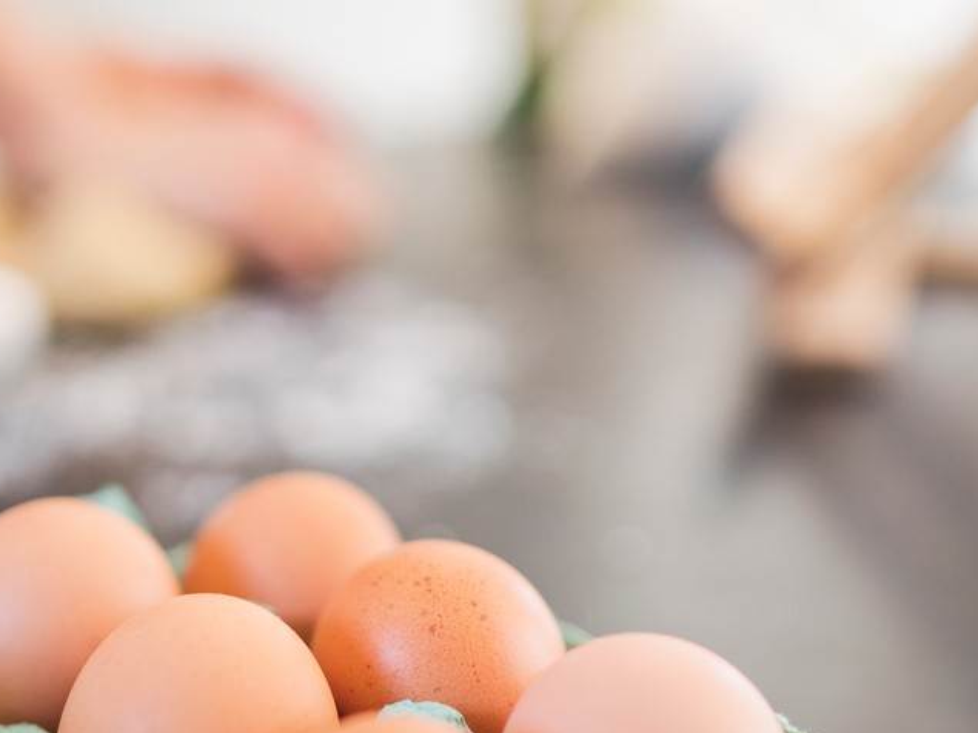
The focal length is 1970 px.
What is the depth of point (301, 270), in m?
0.775
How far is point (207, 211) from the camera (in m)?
0.768
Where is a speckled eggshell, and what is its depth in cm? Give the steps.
Location: (436, 635)
Opposite edges: (313, 632), (558, 635)
Span in pixels = √((558 − 313)² + (635 − 632)²) = 245 px
Actual span ≈ 4.1 cm
Depth = focal length × actual span / span in pixels = 1970 × 4.1 / 245 = 33.0 cm
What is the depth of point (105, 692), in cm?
31.4
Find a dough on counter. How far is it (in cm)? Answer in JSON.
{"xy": [93, 253], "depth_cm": 70.2}
